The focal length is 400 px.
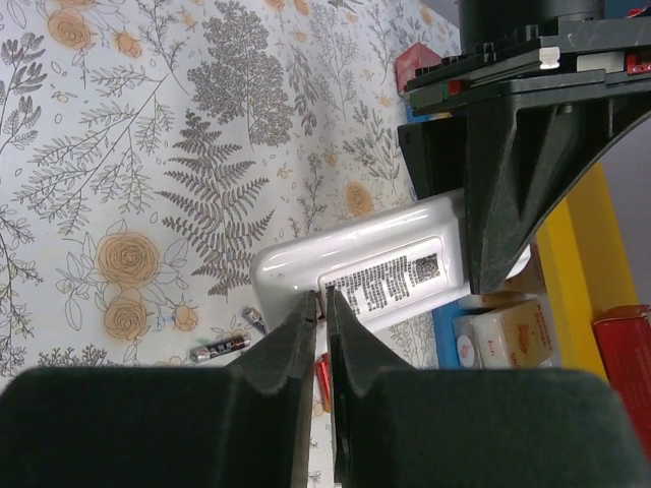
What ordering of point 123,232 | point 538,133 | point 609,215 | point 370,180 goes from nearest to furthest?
point 538,133, point 123,232, point 370,180, point 609,215

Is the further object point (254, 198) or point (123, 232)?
point (254, 198)

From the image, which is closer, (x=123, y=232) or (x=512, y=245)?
(x=512, y=245)

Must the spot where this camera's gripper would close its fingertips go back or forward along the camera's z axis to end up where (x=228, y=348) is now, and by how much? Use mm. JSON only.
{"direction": "forward", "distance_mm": 145}

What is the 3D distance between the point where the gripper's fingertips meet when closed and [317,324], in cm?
1.0

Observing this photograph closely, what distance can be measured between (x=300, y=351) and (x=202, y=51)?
1.141 ft

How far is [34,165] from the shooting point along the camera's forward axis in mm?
255

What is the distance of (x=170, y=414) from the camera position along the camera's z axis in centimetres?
3.2

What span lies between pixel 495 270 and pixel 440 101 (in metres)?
0.075

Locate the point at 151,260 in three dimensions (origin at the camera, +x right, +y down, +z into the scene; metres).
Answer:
(-0.125, 0.009, 0.284)

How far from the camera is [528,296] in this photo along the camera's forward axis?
1.536 ft

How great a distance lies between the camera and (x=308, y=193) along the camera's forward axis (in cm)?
38.9

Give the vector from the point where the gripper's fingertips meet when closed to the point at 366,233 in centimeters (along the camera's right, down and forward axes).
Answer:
(1.7, -2.5, 0.7)

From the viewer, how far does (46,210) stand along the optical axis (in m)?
0.253

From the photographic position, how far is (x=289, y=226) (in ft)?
1.200

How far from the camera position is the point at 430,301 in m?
0.170

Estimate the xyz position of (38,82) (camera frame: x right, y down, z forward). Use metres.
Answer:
(-0.195, -0.113, 0.268)

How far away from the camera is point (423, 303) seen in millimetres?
168

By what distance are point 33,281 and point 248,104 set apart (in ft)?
0.753

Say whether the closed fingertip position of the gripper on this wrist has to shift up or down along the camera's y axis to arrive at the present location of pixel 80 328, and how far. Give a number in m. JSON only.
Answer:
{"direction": "down", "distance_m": 0.031}

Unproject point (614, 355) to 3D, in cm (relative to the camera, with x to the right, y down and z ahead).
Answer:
(25.8, 9.6, 35.3)

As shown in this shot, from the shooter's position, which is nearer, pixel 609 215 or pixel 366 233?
pixel 366 233

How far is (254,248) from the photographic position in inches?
13.30

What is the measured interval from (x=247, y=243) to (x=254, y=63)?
18.5 cm

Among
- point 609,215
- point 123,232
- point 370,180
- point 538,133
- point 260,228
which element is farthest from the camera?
point 609,215

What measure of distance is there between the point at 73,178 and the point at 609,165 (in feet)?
2.063

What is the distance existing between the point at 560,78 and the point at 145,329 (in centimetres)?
27.0
